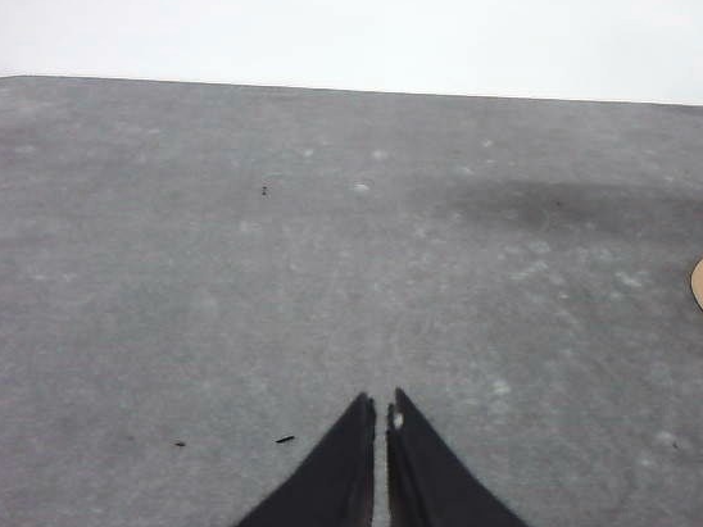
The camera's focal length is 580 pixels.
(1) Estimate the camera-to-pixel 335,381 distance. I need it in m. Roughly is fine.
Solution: ~0.29 m
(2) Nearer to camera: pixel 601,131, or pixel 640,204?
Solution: Pixel 640,204
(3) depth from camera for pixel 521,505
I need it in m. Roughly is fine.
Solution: ~0.23 m
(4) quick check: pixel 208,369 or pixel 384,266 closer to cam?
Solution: Pixel 208,369
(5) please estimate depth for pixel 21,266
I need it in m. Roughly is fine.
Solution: ~0.36 m
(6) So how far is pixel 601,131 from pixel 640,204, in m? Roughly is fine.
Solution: ~0.17 m
